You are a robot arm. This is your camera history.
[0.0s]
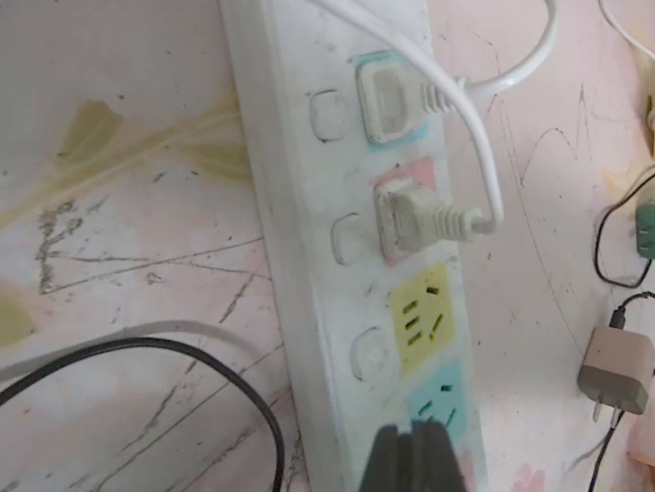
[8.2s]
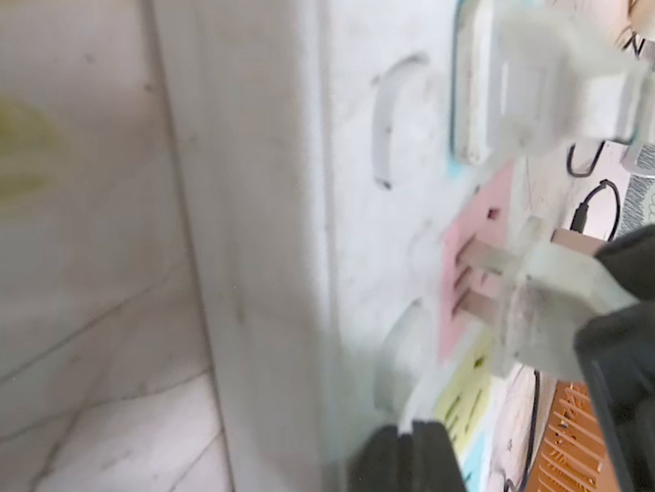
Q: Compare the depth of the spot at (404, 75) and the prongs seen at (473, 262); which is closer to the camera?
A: the spot at (404, 75)
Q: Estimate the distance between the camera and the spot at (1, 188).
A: 6.8 cm
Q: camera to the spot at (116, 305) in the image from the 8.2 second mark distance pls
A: 8.7 cm
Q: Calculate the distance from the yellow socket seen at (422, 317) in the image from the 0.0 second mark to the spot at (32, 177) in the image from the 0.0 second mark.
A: 14.3 cm
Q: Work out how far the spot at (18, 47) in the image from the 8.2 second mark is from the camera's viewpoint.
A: 6.3 cm
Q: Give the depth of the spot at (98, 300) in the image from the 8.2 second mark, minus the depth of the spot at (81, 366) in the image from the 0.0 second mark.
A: -9.6 cm
